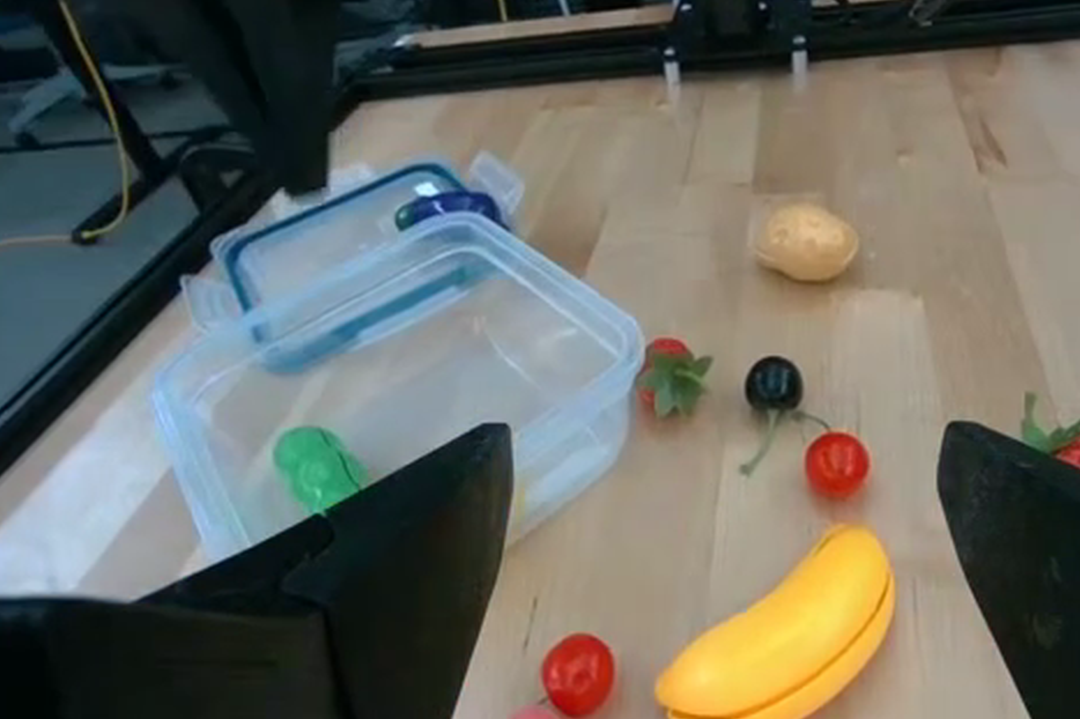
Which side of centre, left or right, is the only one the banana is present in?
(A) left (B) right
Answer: (B)
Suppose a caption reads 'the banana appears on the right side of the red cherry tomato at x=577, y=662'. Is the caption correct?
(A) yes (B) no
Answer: (A)
